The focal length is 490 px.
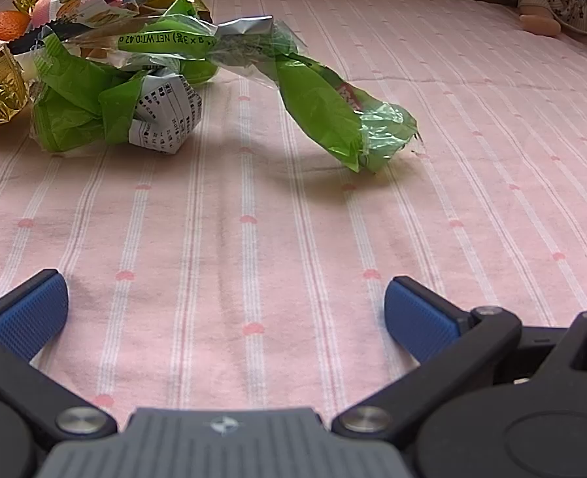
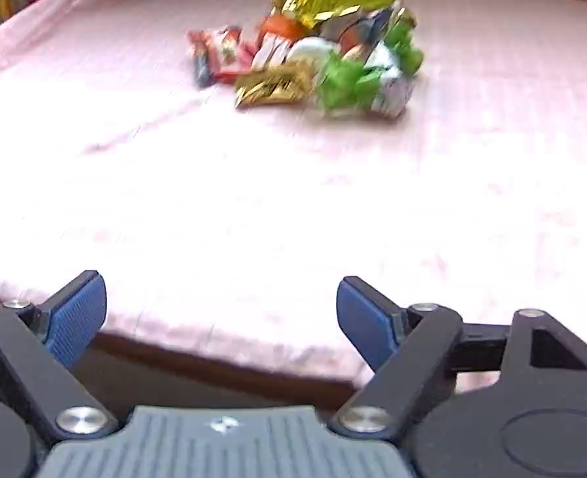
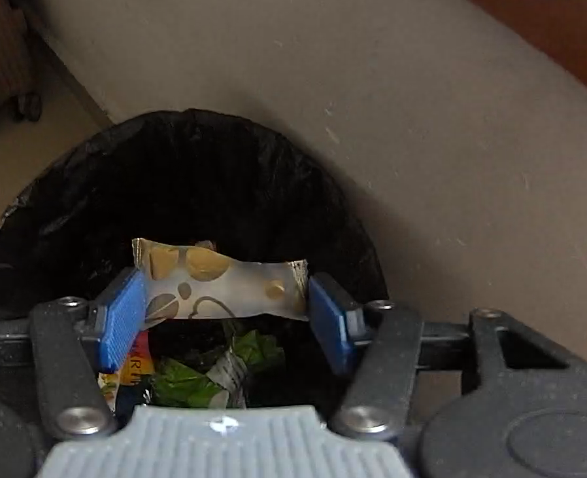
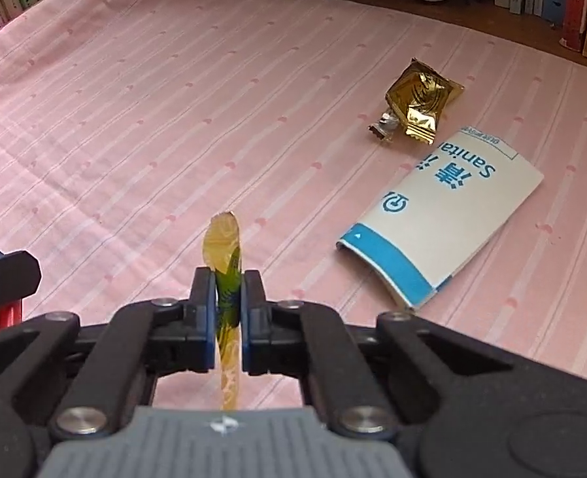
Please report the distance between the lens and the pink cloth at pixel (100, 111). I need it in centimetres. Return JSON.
{"estimate_cm": 34.2}

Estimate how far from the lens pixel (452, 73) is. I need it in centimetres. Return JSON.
{"estimate_cm": 31.3}

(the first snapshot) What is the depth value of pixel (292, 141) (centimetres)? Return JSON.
{"estimate_cm": 22.6}

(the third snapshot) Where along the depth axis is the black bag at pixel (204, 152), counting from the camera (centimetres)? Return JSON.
{"estimate_cm": 38.3}

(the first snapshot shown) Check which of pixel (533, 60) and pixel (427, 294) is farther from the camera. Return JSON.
{"estimate": "pixel (533, 60)"}

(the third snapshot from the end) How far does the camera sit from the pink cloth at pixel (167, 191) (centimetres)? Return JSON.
{"estimate_cm": 33.4}

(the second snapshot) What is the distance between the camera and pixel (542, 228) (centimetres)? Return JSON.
{"estimate_cm": 28.0}

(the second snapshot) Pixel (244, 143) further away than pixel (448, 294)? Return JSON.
{"estimate": true}

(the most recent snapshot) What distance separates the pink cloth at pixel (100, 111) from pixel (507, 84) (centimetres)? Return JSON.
{"estimate_cm": 29.8}

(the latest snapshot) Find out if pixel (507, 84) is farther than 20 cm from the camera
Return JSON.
{"estimate": true}

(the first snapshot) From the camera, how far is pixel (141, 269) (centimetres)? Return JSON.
{"estimate_cm": 15.9}

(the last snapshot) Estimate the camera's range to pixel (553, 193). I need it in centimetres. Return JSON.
{"estimate_cm": 24.2}

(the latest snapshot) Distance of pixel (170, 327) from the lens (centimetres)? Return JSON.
{"estimate_cm": 9.4}

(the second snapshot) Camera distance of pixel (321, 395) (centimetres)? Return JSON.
{"estimate_cm": 24.1}

